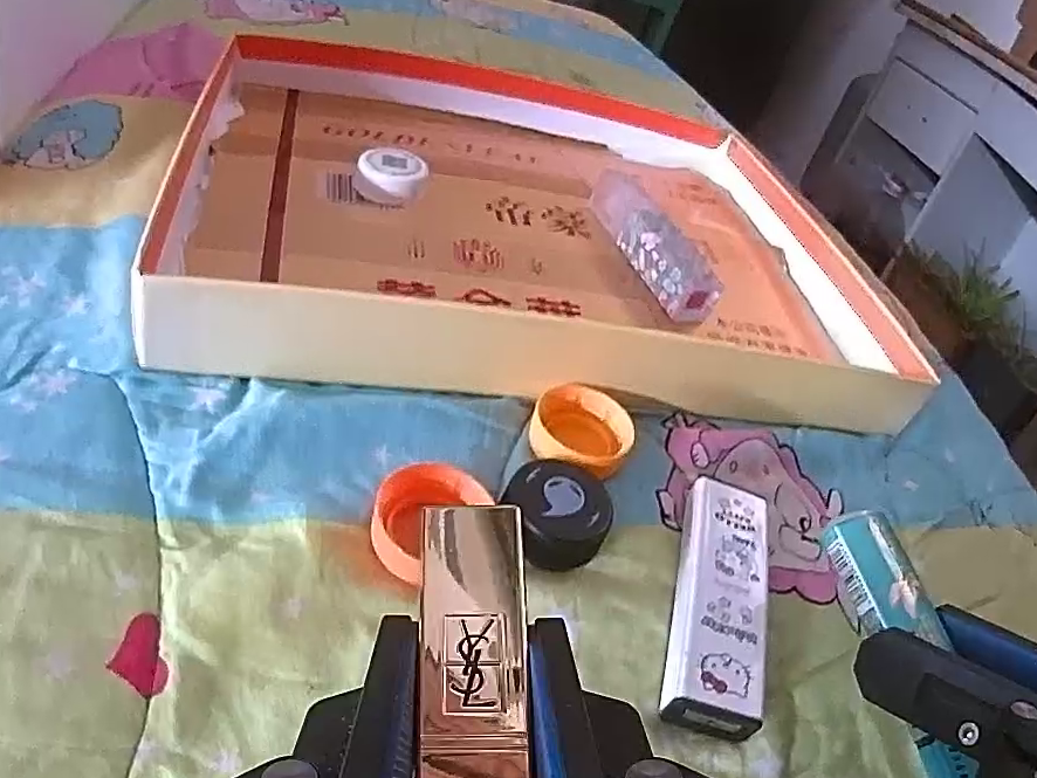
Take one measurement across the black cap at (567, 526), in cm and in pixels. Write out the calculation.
Real size ~ 3.0 cm
Edge pixels: (538, 460), (584, 564)
Apparent size = sqrt((584 - 538)**2 + (564 - 460)**2) = 114 px
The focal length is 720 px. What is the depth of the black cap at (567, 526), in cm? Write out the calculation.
Depth = focal length * real size / apparent size = 720 * 3.0 / 114 = 18.9 cm
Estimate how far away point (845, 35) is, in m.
1.951
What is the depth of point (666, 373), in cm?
22.5
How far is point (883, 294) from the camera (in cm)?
39.2
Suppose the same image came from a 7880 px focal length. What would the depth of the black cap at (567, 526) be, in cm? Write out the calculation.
Depth = focal length * real size / apparent size = 7880 * 3.0 / 114 = 207.4 cm
